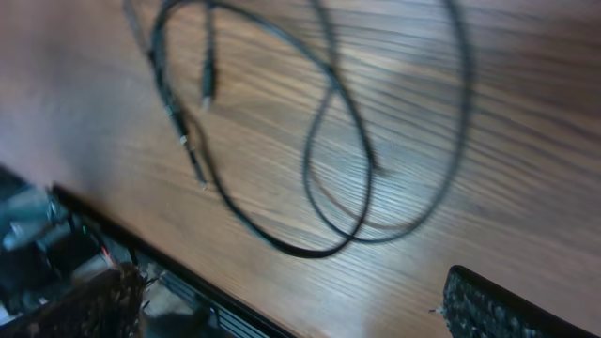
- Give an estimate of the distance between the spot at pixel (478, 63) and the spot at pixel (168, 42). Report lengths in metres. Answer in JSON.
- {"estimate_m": 0.244}
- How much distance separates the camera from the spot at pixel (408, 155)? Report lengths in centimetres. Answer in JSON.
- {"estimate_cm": 20.5}
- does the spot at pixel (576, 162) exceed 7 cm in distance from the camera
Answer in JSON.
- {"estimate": true}
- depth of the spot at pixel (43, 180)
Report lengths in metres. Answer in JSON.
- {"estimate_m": 0.635}
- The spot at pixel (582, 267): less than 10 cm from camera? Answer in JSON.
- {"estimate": false}
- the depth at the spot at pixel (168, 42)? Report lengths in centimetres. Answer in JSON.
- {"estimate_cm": 26.9}
